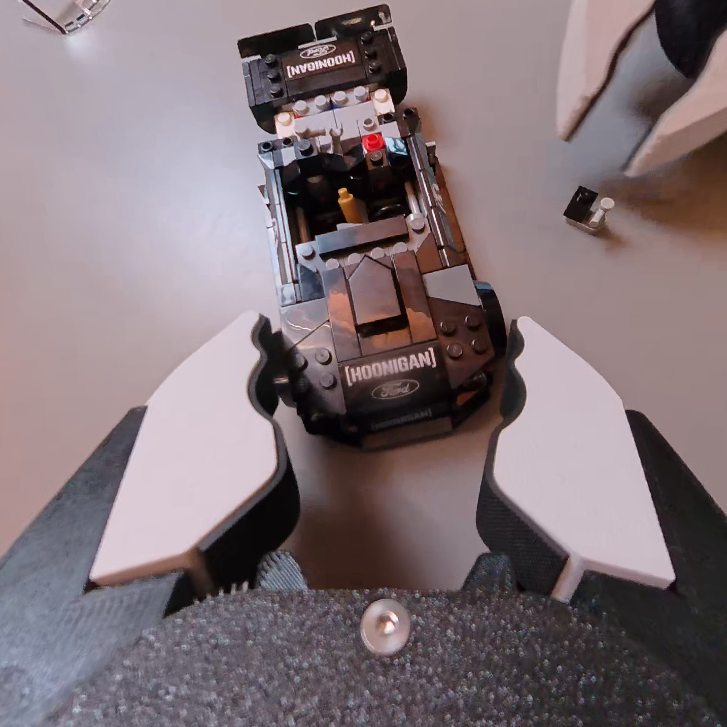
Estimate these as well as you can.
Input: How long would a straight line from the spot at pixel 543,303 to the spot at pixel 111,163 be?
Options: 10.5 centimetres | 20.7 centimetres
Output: 20.7 centimetres
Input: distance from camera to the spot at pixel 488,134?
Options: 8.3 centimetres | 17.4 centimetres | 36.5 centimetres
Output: 17.4 centimetres
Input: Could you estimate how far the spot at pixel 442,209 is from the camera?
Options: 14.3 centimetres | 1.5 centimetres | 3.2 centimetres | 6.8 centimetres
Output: 14.3 centimetres
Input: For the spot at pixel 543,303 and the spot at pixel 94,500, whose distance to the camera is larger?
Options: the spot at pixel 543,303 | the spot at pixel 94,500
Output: the spot at pixel 543,303
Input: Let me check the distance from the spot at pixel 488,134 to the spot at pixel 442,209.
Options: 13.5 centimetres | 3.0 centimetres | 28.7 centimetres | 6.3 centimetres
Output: 6.3 centimetres
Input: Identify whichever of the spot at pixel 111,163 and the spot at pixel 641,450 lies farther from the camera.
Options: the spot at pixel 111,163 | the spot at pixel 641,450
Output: the spot at pixel 111,163
